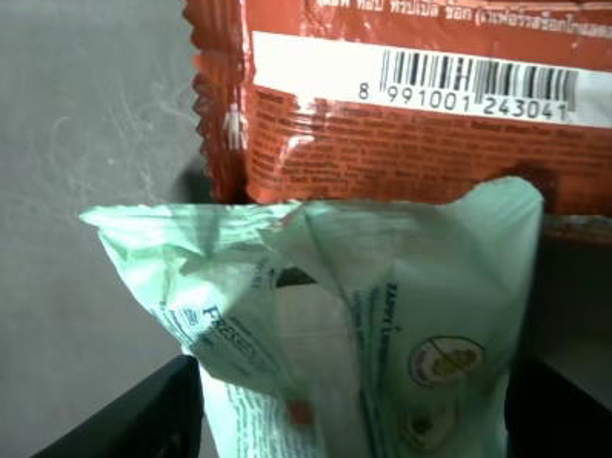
**Question:** Fingertips: closer than 5 cm to the pale green packet at (383,341)? Answer yes or no.
**Answer:** Yes

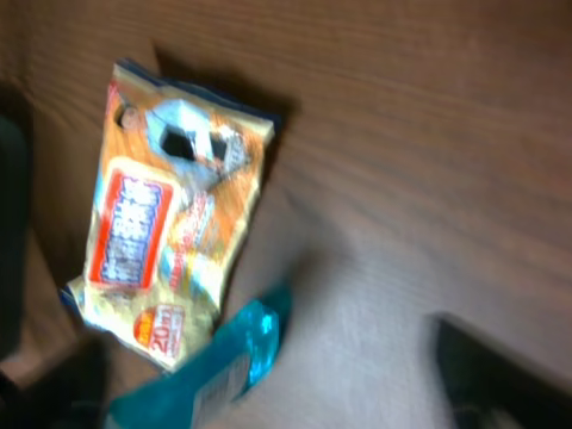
**Question:** Fingertips: closer than 7 cm to the yellow packet at (186,138)? Answer yes or no.
**Answer:** No

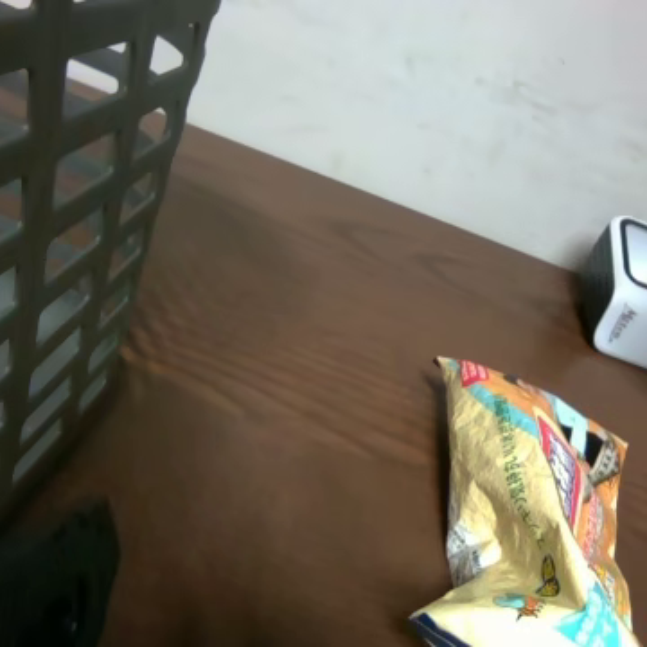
**Question:** Fingertips: closer than 30 cm to the yellow packet at (538,593)? Answer yes or no.
**Answer:** Yes

